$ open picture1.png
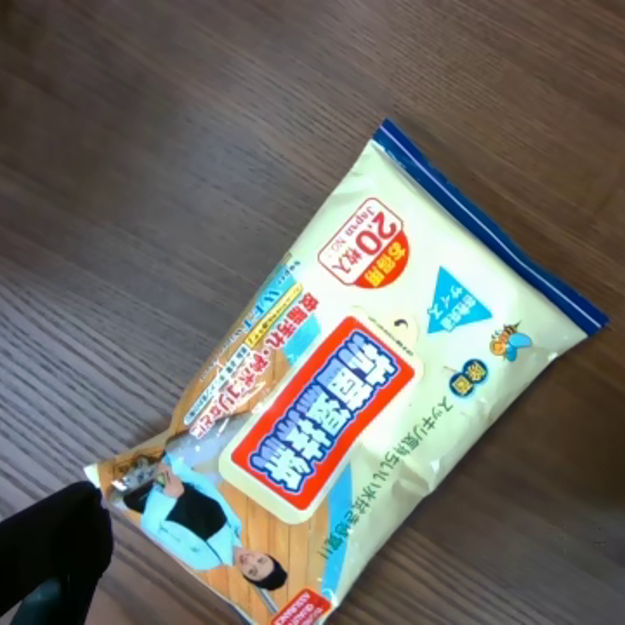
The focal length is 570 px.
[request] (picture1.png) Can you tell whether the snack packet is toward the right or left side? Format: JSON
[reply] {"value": "right"}
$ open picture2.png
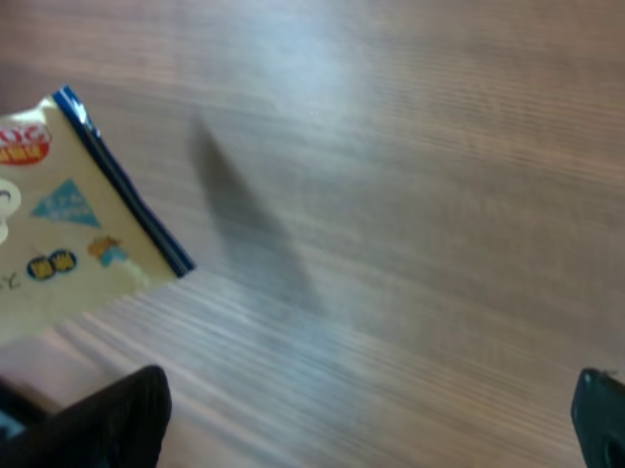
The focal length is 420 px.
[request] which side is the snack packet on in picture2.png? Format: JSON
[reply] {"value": "left"}
